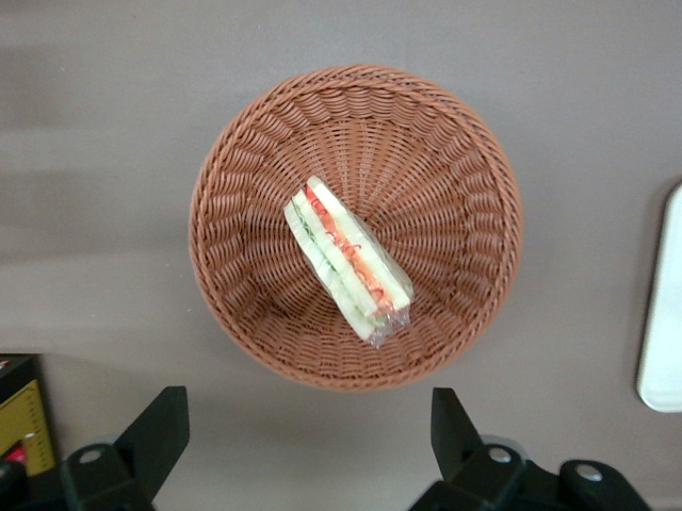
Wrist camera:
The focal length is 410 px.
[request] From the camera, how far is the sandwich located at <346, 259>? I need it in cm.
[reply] 32.5 centimeters
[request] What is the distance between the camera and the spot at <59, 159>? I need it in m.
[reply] 0.396 meters
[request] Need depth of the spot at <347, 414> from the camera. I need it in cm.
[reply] 47.5 centimeters
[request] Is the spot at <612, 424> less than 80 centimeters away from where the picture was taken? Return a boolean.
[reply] true
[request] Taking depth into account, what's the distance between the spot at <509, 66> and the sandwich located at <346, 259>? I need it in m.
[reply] 0.238 meters
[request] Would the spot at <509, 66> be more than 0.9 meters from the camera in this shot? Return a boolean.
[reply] false
